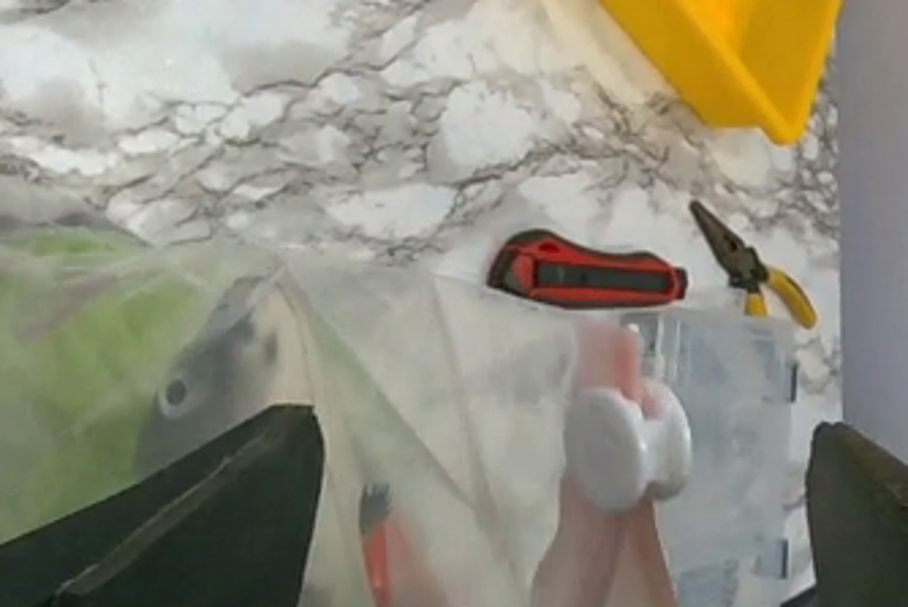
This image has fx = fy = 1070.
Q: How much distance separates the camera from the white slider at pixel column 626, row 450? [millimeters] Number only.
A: 127
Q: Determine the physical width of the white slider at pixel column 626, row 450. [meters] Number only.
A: 0.016
